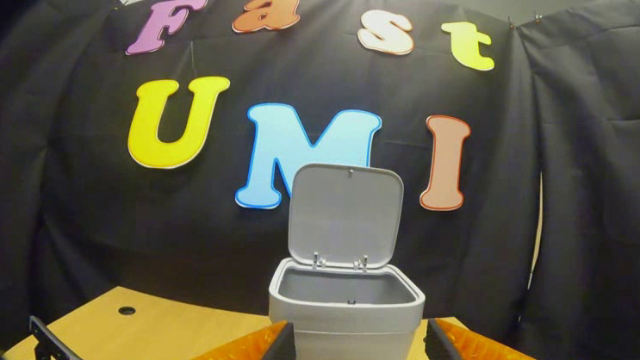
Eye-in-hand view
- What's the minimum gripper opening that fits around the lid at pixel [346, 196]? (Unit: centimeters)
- approx. 19.1cm
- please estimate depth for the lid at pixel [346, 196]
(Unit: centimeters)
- approx. 46.0cm
